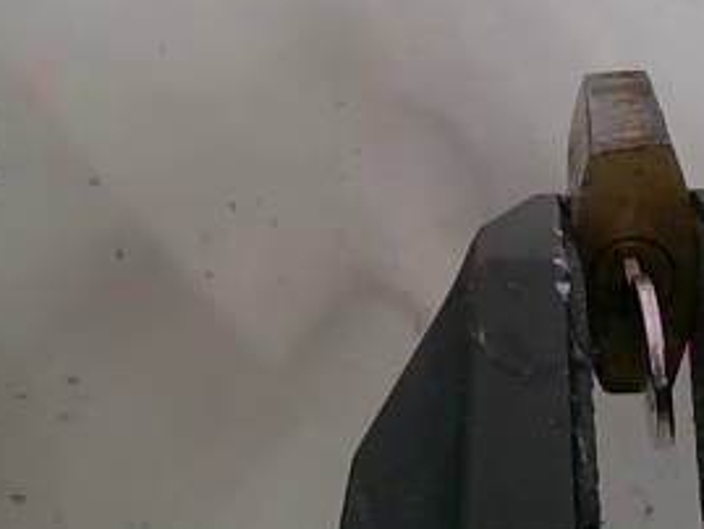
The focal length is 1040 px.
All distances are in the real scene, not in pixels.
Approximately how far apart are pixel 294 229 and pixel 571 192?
4.1 cm

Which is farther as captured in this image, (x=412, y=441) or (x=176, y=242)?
(x=176, y=242)

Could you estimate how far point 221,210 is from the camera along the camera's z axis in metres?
0.125

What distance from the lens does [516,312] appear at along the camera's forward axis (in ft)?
0.244

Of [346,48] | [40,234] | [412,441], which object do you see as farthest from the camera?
[346,48]

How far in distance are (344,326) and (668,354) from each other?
0.165 feet

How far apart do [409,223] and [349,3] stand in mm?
37

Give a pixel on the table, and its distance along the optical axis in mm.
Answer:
[87,174], 115 mm

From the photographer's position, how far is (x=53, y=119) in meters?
0.115

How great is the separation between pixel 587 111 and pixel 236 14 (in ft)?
0.186

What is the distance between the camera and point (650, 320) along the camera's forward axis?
0.290 feet

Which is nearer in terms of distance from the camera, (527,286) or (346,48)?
(527,286)

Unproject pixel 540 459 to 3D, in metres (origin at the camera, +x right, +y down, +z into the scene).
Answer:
(0.011, 0.012, 0.063)

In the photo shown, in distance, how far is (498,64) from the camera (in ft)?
0.601

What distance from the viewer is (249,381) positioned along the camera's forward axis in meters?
0.118

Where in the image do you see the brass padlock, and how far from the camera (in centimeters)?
(626, 192), 9.2 centimeters

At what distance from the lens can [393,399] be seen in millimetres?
73

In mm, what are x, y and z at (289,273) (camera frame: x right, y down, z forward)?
(-7, 1, 128)

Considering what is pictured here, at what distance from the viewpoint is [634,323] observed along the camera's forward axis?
0.092m
